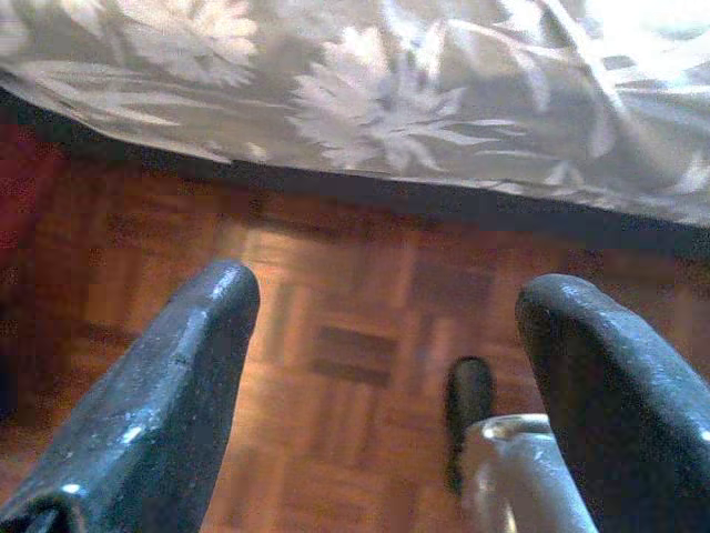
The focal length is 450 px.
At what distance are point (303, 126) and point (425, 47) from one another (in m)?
0.13

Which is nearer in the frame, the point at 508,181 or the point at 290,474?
the point at 508,181

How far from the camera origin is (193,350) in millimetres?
65

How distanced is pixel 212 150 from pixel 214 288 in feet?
1.42

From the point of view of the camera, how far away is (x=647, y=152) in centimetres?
34.7

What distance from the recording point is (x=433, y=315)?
67.5 cm

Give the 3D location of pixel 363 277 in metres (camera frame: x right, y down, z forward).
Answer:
(0.008, 0.017, 0.687)

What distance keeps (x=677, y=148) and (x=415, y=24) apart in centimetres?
22.2

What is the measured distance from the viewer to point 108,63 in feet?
1.18

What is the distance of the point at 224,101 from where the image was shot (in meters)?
0.38

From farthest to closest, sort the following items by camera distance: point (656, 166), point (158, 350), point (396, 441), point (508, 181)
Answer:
1. point (396, 441)
2. point (508, 181)
3. point (656, 166)
4. point (158, 350)

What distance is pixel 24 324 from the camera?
819 mm

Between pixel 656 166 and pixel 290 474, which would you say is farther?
pixel 290 474

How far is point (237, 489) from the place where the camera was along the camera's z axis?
661mm

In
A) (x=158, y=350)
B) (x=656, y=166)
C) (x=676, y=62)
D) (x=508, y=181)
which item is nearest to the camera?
(x=158, y=350)

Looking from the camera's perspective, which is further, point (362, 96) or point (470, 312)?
point (470, 312)

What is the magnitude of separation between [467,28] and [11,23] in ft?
1.12

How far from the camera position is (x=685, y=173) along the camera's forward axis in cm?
36.2

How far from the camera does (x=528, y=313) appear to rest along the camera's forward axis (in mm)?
99

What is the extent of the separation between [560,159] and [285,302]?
447 mm

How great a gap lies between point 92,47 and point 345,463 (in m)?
0.59

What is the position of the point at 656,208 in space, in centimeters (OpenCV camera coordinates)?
(28.8, -5.6, 42.8)

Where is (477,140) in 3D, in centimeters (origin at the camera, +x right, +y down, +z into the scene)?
(10.0, -10.5, 37.3)
